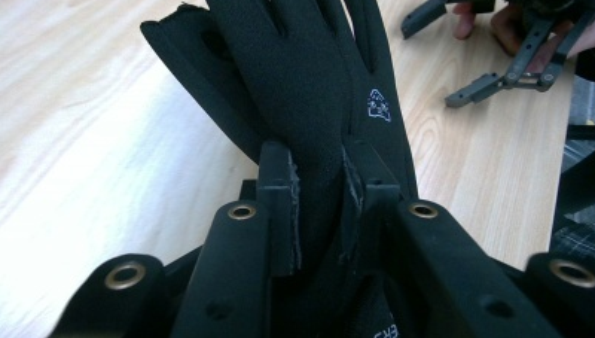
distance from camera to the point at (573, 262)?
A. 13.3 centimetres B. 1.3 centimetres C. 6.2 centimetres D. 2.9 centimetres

C

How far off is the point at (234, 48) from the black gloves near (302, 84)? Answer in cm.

2.6 centimetres

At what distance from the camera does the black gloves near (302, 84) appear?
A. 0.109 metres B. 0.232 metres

A

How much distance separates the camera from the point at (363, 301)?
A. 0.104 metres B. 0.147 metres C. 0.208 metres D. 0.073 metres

A

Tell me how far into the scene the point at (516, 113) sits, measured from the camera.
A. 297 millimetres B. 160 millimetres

A

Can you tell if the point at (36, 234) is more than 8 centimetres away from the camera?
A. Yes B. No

A

